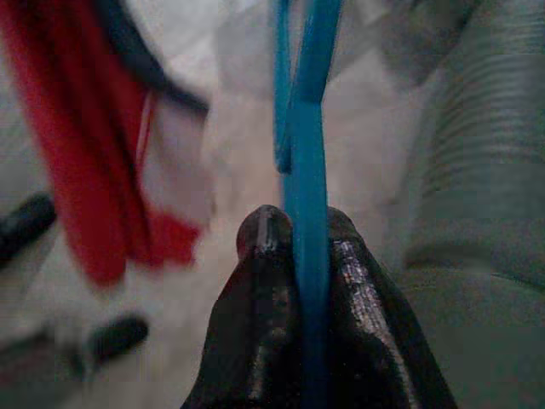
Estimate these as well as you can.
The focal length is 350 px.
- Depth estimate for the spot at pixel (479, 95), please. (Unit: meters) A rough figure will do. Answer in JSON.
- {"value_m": 0.47}
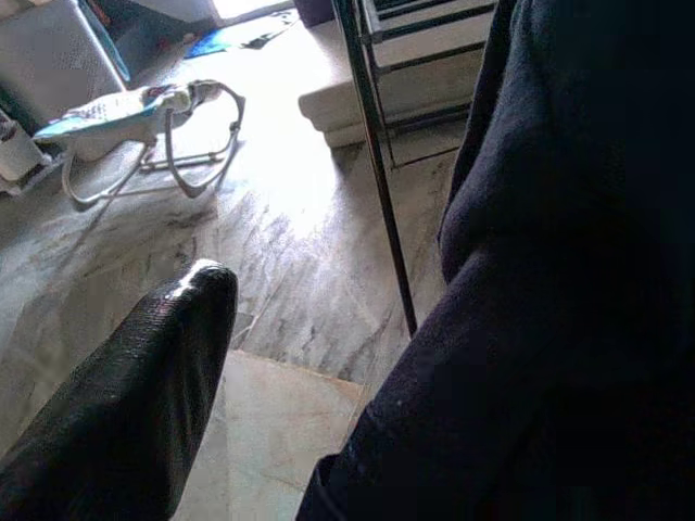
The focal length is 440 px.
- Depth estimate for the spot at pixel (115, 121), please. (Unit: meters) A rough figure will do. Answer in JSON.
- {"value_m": 1.04}
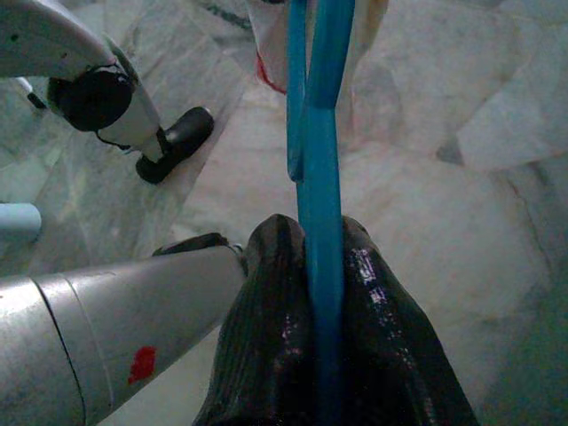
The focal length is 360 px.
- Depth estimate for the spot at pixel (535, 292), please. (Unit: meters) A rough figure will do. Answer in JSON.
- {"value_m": 0.58}
